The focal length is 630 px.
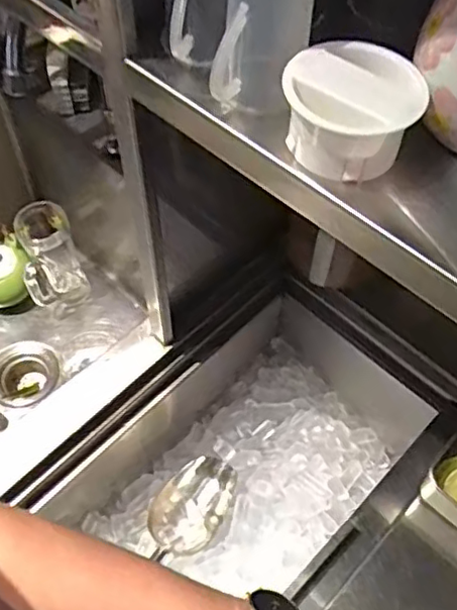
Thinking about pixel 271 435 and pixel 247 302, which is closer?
pixel 247 302

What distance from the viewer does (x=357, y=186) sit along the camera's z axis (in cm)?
34.8

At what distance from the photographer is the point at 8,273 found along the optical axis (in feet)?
3.521

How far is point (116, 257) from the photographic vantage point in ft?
3.738

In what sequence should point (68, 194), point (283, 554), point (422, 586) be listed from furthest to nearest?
point (68, 194) → point (283, 554) → point (422, 586)

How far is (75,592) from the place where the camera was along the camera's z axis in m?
0.335

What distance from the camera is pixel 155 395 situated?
0.709 meters

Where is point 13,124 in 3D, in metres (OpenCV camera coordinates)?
(-0.335, -0.279, 1.007)

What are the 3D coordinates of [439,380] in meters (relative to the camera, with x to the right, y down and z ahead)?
(0.248, 0.089, 0.737)

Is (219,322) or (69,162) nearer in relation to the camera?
(219,322)

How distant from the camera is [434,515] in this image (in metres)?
0.602

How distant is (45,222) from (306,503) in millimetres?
612

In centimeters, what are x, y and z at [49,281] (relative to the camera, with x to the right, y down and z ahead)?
(-29.9, -3.9, 106.3)

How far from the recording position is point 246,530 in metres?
0.749

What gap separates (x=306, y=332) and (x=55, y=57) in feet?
1.671

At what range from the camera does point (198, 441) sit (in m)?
0.840

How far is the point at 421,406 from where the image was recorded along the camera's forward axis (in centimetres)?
82.1

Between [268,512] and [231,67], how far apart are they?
0.562 meters

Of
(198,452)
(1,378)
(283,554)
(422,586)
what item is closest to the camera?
(422,586)

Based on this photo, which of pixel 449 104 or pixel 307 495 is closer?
pixel 449 104

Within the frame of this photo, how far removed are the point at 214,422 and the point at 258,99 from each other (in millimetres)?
559

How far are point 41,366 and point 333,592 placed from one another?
0.648 meters

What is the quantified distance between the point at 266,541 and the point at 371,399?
0.240m
